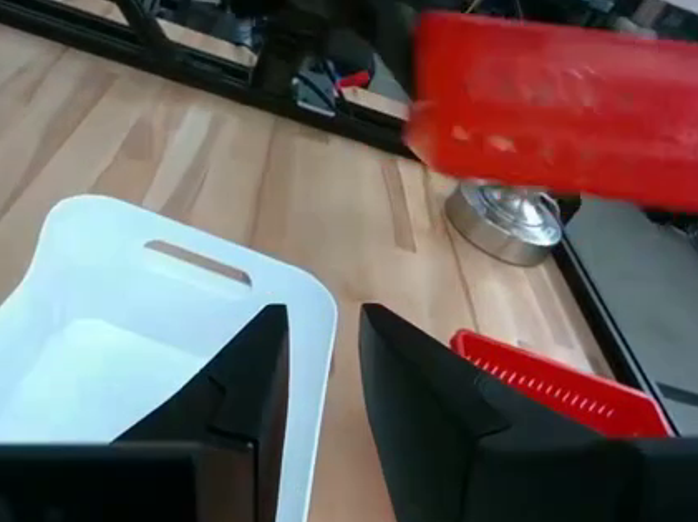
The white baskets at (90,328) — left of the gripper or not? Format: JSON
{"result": true}
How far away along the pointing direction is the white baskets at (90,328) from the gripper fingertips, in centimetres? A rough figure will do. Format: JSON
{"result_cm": 16}
